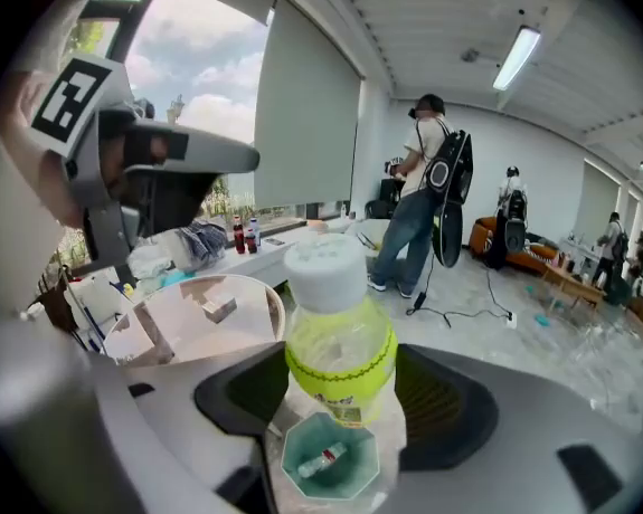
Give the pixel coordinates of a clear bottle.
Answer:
(332, 317)

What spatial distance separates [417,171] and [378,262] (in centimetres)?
72.4

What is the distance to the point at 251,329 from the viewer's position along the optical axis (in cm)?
46.8

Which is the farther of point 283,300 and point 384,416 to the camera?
point 283,300

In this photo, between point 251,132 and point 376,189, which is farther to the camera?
point 376,189

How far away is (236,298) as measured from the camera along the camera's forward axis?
57.4cm

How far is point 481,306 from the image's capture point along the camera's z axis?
1.05 metres

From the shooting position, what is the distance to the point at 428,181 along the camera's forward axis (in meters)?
0.82

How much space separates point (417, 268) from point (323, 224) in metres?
0.94

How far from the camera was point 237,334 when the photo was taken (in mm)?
444

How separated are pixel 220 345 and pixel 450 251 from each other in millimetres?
1288

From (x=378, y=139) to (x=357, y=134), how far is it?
17.07 inches

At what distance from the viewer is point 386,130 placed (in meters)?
2.66

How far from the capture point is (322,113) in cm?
143.0

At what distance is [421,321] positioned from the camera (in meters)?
0.99

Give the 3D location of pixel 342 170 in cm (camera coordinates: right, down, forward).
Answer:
(26.1, -114.6, 208.5)

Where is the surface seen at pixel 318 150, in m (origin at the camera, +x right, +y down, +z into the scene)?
(-0.052, -1.075, 1.557)
